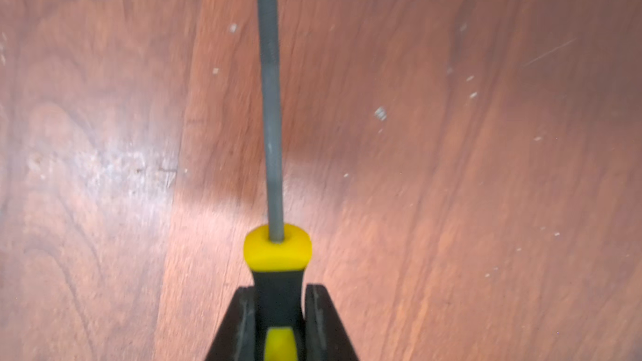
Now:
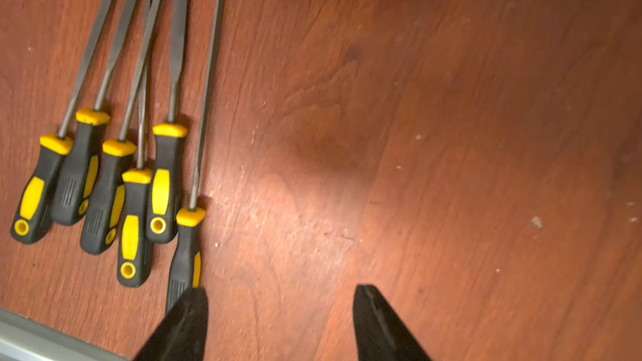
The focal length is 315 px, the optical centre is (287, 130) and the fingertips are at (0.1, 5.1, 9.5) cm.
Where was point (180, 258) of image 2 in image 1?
out of view
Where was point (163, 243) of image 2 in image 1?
out of view
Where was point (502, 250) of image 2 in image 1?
[347, 152]
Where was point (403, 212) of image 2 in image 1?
[231, 127]
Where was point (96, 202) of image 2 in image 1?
out of view
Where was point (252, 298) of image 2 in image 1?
[61, 268]
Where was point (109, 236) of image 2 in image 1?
out of view
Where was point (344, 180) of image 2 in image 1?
[148, 98]
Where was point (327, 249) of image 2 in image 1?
[145, 189]
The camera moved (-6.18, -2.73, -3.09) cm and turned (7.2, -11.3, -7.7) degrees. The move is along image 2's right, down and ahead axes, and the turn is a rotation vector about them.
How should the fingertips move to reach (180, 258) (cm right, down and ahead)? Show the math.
In image 1: out of view, so can't triangulate
Estimated depth ≈ 17.0 cm
Right of the camera ≈ -5.8 cm
Down from the camera ≈ 6.5 cm
From the fingertips = (right, down, depth) − fingertips = (-5.8, 6.5, 17.0) − (0.1, 5.1, 9.5) = (-5.9, 1.4, 7.5) cm
Between the fingers? no
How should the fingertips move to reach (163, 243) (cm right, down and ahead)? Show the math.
In image 1: out of view, so can't triangulate
Estimated depth ≈ 17.1 cm
Right of the camera ≈ -6.7 cm
Down from the camera ≈ 5.7 cm
From the fingertips = (right, down, depth) − fingertips = (-6.7, 5.7, 17.1) − (0.1, 5.1, 9.5) = (-6.8, 0.6, 7.6) cm
Between the fingers? no
